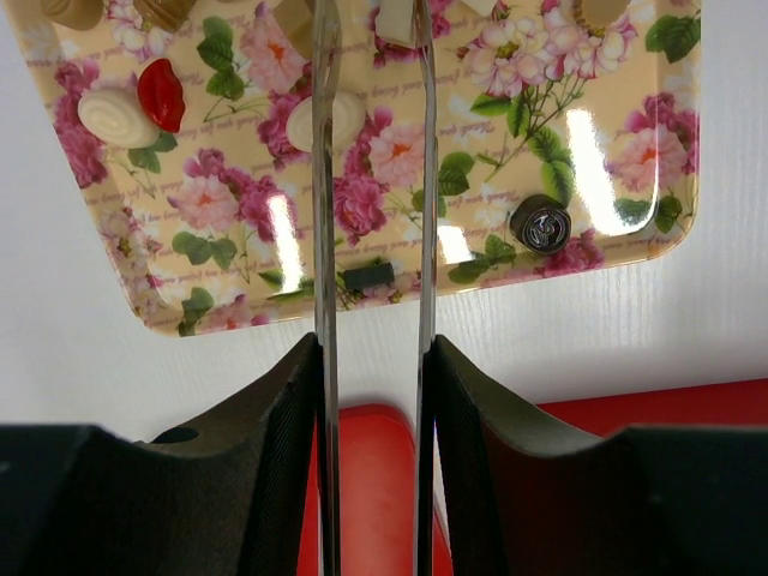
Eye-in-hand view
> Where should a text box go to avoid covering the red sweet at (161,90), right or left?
right
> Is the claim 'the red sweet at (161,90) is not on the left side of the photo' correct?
no
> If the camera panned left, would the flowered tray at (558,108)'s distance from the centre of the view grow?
yes
